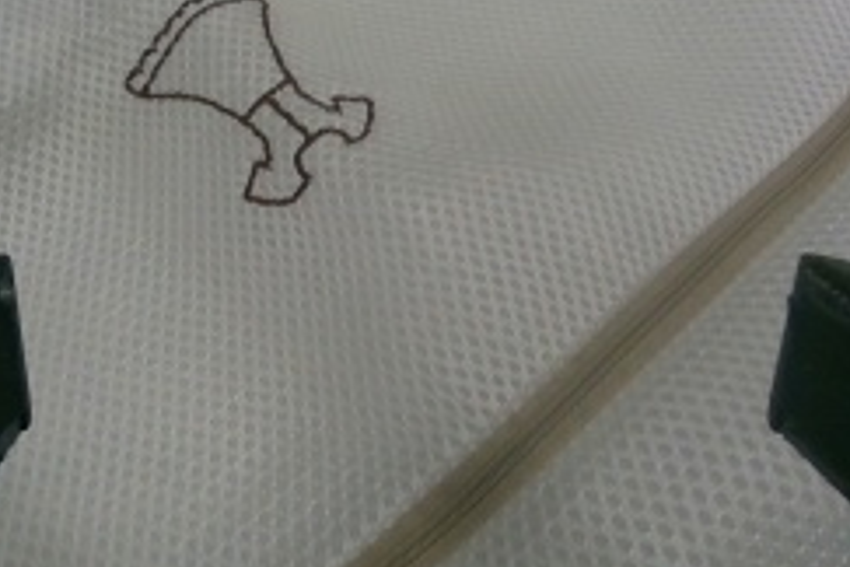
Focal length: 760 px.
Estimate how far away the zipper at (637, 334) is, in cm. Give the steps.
Physical size ~ 1.3 cm
Edges: (616, 311), (657, 354)
Size in the image = sqrt((657 - 616)**2 + (354 - 311)**2) = 59 px
Depth = focal length * physical size / size in the image = 760 * 1.3 / 59 = 16.7 cm
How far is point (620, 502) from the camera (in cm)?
15.3
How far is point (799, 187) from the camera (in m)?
0.20
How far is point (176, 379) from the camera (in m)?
0.18
